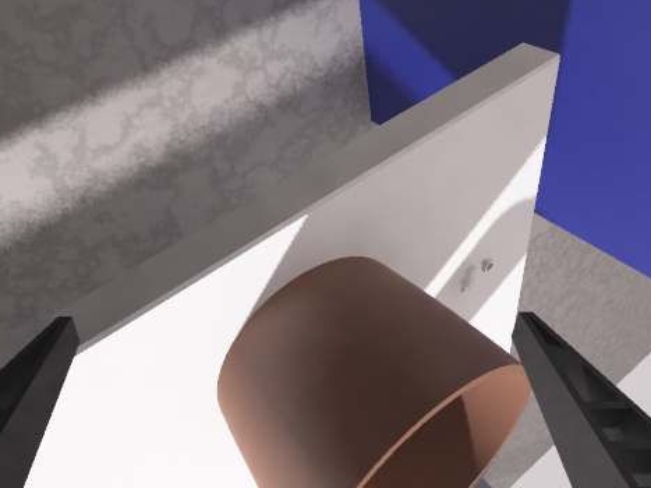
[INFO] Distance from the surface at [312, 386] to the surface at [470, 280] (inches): 7.7 in
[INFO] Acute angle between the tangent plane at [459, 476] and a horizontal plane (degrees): 90 degrees
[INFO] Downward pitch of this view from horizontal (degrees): 38 degrees
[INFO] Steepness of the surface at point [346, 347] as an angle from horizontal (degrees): 87 degrees
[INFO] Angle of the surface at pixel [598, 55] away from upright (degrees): 0 degrees
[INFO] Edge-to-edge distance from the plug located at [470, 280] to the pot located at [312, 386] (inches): 2.6 in
